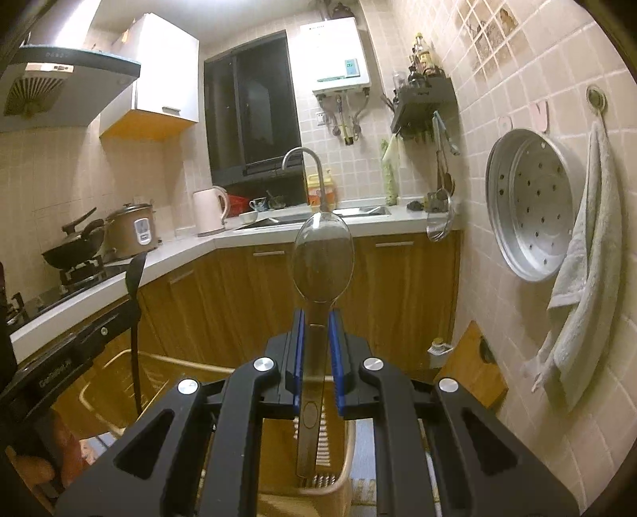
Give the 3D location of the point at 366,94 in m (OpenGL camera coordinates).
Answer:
(0.285, 0.961, -1.183)

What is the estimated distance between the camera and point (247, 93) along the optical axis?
4.574 ft

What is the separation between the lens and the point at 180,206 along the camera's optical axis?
1399 millimetres

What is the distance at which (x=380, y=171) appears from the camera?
1350 mm

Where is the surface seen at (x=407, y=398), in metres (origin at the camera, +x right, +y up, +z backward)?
(0.027, -0.041, -0.061)

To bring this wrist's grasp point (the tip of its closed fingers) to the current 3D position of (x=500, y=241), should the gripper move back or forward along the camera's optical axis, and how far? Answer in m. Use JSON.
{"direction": "forward", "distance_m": 0.278}

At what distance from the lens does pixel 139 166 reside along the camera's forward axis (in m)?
1.123

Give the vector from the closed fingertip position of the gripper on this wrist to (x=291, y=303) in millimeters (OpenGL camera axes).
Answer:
(-118, -158, -924)

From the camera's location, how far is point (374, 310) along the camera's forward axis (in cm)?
99.1

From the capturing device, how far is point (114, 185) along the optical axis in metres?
0.955

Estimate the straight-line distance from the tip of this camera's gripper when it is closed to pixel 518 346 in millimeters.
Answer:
564

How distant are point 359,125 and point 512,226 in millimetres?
1149

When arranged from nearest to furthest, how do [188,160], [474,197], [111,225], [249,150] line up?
[474,197], [111,225], [188,160], [249,150]

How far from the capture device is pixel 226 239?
102.1cm

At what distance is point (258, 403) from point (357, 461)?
20.5cm

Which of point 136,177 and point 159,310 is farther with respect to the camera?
point 136,177

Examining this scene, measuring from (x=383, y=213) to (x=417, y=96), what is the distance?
552 mm

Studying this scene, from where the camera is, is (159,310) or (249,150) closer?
(159,310)

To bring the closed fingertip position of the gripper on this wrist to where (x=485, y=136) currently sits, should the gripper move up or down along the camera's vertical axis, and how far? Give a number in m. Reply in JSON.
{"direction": "up", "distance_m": 0.366}

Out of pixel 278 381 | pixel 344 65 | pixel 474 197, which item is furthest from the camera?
pixel 344 65

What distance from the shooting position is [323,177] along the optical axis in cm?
135.2

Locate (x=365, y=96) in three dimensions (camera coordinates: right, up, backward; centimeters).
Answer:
(27.5, 95.0, -118.6)

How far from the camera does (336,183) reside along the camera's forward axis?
1431 millimetres

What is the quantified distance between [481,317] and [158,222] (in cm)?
173.3

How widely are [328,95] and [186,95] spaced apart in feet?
2.790

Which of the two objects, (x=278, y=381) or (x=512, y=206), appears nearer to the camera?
(x=278, y=381)

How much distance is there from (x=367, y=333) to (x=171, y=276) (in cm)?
83.8
